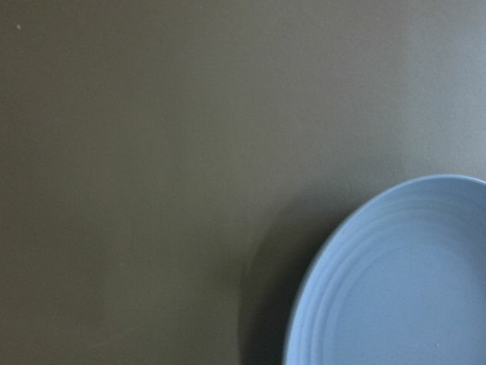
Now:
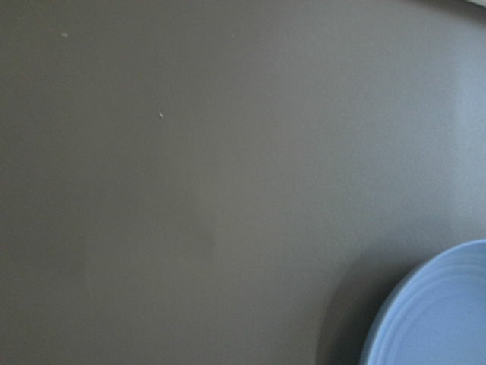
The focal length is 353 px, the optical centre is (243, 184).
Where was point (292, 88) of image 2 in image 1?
out of view
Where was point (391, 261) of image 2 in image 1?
[331, 207]
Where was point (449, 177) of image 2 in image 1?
[399, 109]
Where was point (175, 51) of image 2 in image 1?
out of view
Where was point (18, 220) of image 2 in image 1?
out of view
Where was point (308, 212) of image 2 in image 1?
[224, 150]
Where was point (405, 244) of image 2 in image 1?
[348, 187]
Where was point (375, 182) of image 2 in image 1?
[308, 115]
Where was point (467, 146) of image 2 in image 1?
[421, 72]
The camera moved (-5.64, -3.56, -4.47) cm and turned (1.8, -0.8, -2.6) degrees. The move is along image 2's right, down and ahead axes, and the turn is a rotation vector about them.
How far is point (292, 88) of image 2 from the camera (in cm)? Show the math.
In image 1: out of view, so can't triangulate
Depth ≈ 26.5 cm
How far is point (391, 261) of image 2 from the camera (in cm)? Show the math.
In image 1: (331, 207)
Lens distortion: small
Without the rotation = (331, 207) rotated by (-1.8, 0.8, 2.6) degrees = (335, 222)
Disparity in x = 335 − 391 = -56 px
Pixels from centre = 335 − 243 = 92 px
Depth = (focal length × move right − pixels from centre × move ahead) ÷ disparity = (353 × (-5.64) − 92 × (-4.47)) ÷ (-56) = (-1990.92 − (-411.24)) ÷ (-56) = -1579.68 ÷ (-56) = 28.2 cm
